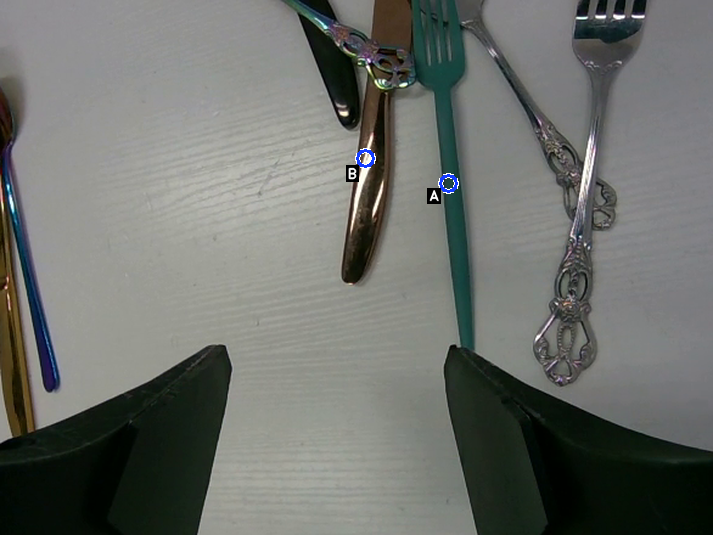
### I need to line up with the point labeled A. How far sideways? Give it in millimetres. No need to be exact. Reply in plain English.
For the point labeled A: 51 mm right.

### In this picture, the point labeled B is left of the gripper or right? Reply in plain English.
The answer is right.

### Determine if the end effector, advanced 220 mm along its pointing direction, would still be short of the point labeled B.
No

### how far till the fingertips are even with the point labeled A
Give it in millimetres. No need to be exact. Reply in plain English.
Around 97 mm to go.

